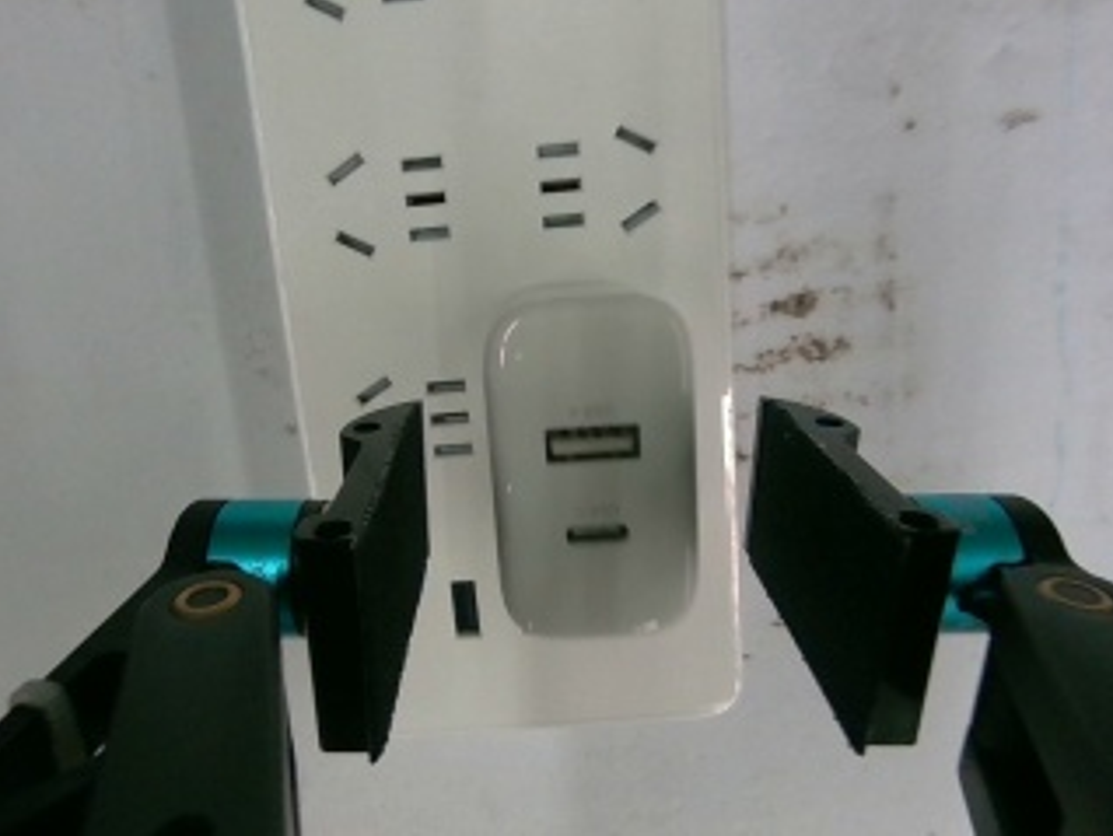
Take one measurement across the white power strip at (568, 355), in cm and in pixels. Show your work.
Real size ≈ 8.4 cm
Edges: (295, 364), (726, 351)
Apparent size = sqrt((726 - 295)^2 + (364 - 351)^2) = 431 px
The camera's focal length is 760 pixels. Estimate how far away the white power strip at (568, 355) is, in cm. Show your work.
Depth = focal length * real size / apparent size = 760 * 8.4 / 431 = 14.8 cm
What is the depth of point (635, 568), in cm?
15.0
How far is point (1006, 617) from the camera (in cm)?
6.8
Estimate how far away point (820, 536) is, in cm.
8.7
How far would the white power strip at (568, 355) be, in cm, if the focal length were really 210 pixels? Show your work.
Depth = focal length * real size / apparent size = 210 * 8.4 / 431 = 4.1 cm
